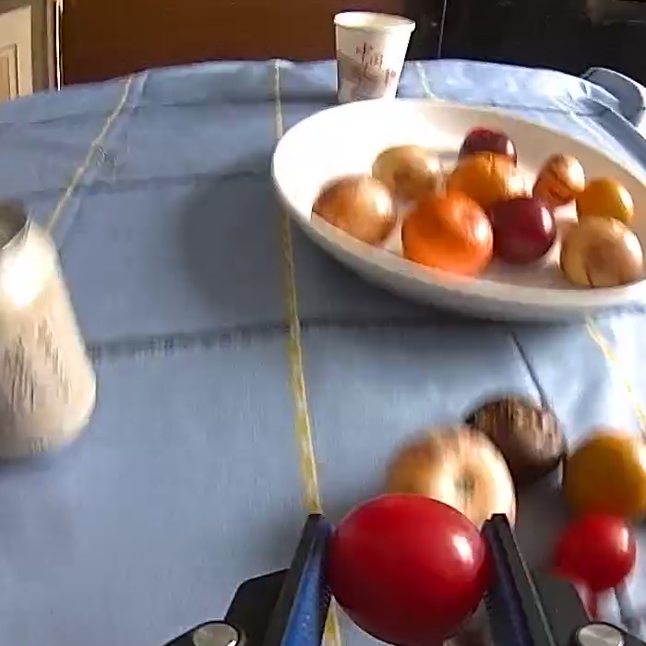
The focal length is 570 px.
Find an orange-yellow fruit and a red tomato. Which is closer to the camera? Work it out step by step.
Orange-yellow fruit: pixel (608, 474), depth ≈ 19.5 cm
Red tomato: pixel (408, 569), depth ≈ 10.1 cm
Comparison: 10.1 < 19.5
Closer: red tomato
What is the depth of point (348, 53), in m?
0.437
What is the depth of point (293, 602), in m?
0.089
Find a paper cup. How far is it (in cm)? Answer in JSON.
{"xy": [373, 57], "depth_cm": 43.4}
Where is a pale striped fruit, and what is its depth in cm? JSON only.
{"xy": [456, 472], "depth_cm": 18.5}
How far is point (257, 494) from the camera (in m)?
0.205
